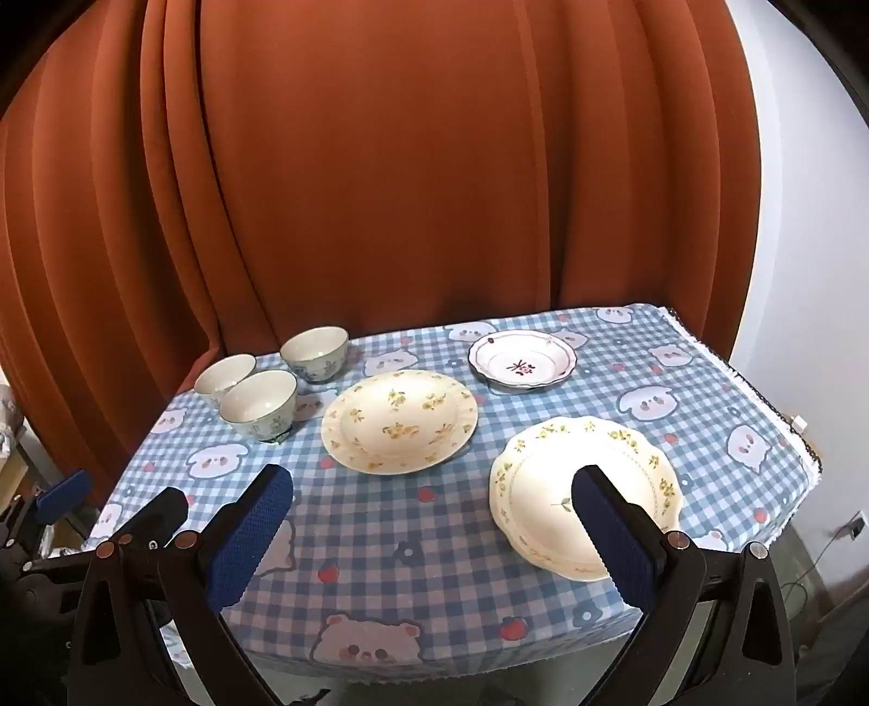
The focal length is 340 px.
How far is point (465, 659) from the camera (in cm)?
20.4
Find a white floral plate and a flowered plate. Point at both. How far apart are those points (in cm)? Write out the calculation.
White floral plate: pixel (408, 420), depth ≈ 46.1 cm
Flowered plate: pixel (520, 359), depth ≈ 56.1 cm
Difference in the image plane ≈ 20.5 cm
Depth difference = 56.1 - 46.1 = 10.0 cm
Total distance = √(difference in the image plane² + depth difference²) = √(20.5² + 10.0²) = 22.8 cm
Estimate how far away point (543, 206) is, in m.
0.559
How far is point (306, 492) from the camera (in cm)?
37.2
